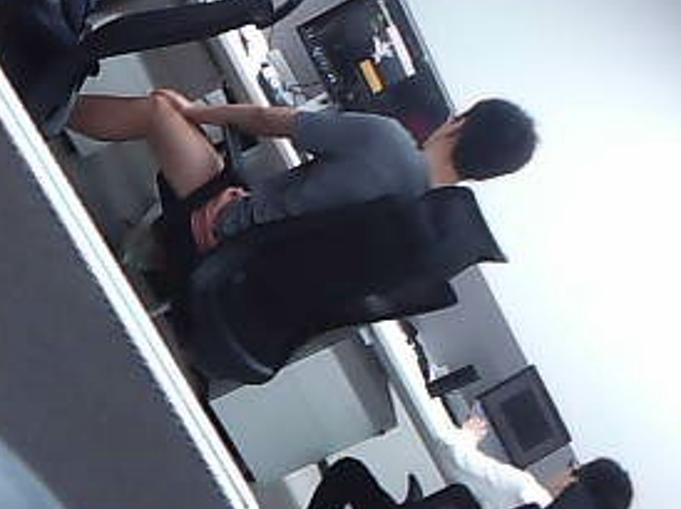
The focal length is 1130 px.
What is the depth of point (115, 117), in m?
3.274
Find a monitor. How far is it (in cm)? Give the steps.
Position in the image: (364, 40)
Opposite edges: (332, 95), (423, 50)
Size in pixels = √((423 - 332)² + (95 - 50)²) = 102 px
True size ≈ 31.9 cm
Distance from the camera = focal length × true size / size in pixels = 1130 × 31.9 / 102 = 353.4 cm
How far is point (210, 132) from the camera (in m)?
3.255
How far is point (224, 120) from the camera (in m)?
3.135
